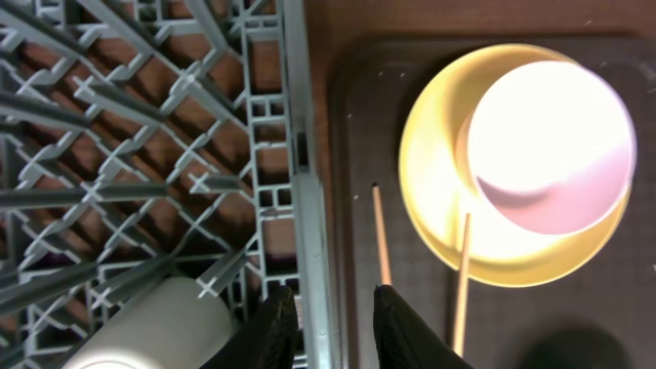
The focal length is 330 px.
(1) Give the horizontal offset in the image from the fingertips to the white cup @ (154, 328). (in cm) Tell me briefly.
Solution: Around 9.1 cm to the left.
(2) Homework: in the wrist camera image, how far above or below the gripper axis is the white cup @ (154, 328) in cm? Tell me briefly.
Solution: Shift 7.0 cm down to line up.
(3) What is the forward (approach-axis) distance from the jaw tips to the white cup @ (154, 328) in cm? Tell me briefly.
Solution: 5.0 cm in the pointing direction.
